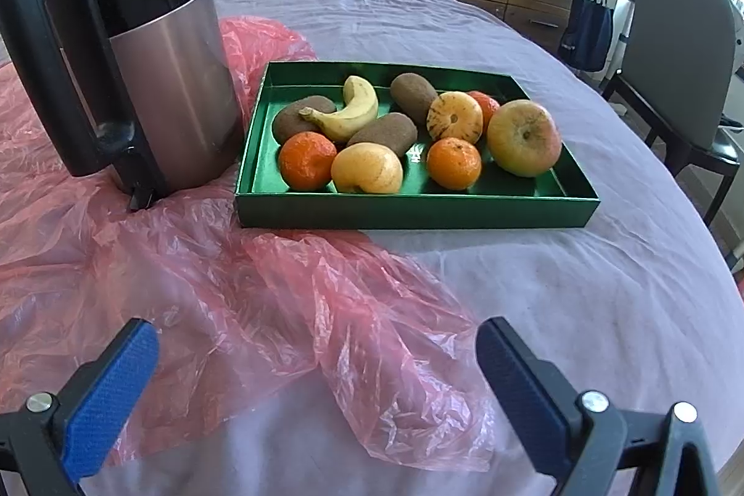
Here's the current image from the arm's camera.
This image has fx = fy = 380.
[request] If this image were mirrored top-to-bottom, would the kiwi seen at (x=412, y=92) then be to the right or left of the kettle?
A) right
B) left
[reply] A)
[request] Which horizontal direction in the image must a gripper holding the kettle go to deliver it to the speckled yellow fruit seen at (x=364, y=167), left or right?
A) left
B) right
[reply] B)
[request] If only the right half of the picture were blacked out, would the red plastic bag seen at (x=28, y=262) be mostly blacked out too?
A) yes
B) no
[reply] B)
[request] To tow the red plastic bag seen at (x=28, y=262) closer to the centre of the photo, which side of it should the rope be tied to, left or right?
A) right
B) left
[reply] A)
[request] Would a line sliding down from the top of the photo reach the speckled yellow fruit seen at (x=364, y=167) before the kiwi?
A) no
B) yes
[reply] A)
[request] With a dark bar growing down from the image's top, would the kiwi stay uncovered longer than the speckled yellow fruit seen at (x=364, y=167)?
A) yes
B) no
[reply] B)
